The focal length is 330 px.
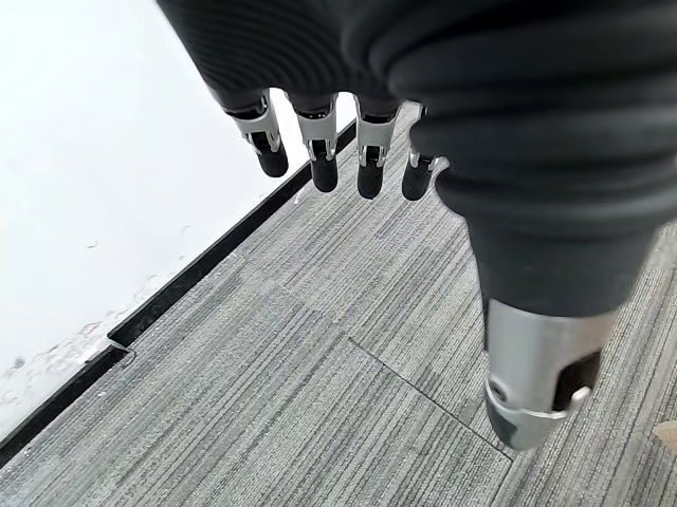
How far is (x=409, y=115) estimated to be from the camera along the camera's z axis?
0.910 meters

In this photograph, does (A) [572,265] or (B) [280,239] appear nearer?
(A) [572,265]

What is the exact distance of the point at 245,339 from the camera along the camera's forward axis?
61.3 cm

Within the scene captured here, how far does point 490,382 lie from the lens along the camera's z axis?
0.259ft

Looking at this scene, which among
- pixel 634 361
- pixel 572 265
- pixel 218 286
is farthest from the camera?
pixel 218 286

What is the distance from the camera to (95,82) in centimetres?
41.3

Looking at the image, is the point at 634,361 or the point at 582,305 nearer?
the point at 582,305

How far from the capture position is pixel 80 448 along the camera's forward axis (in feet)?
1.778

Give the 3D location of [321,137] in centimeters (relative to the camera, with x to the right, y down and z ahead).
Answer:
(-1.2, -6.2, 15.5)

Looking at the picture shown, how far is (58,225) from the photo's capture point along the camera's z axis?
18.05 inches

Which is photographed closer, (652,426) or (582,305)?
(582,305)

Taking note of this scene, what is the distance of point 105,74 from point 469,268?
2.085ft

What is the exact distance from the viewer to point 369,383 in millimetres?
552

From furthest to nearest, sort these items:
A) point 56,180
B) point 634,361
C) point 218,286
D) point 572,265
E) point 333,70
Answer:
point 218,286 → point 634,361 → point 56,180 → point 333,70 → point 572,265

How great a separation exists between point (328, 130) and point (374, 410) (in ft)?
1.569

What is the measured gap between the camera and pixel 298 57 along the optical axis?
0.233 feet

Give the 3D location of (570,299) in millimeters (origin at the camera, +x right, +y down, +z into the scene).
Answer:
(37, 5, 55)

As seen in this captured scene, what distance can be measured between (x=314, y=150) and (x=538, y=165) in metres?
0.137

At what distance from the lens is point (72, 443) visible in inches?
21.54

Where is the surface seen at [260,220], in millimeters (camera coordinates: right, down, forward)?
(-194, -116, 754)

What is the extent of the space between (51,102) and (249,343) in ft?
1.417

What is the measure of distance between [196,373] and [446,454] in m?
0.434
